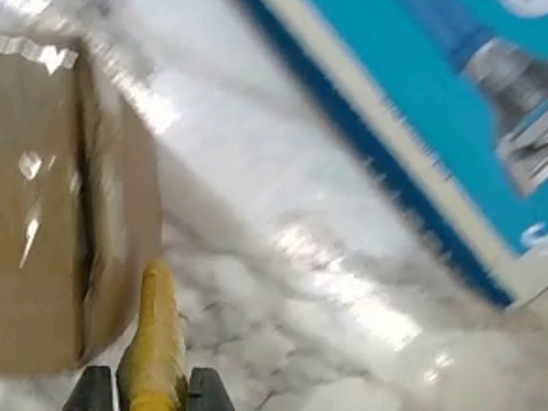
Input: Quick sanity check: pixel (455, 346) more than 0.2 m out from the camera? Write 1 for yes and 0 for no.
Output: 1
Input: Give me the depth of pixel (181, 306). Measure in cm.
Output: approximately 31.1 cm
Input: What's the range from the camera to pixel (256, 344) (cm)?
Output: approximately 31.4 cm
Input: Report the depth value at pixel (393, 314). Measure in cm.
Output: approximately 32.0 cm
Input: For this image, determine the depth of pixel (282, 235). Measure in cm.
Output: approximately 31.5 cm
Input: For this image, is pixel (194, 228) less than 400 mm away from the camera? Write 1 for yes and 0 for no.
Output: 1
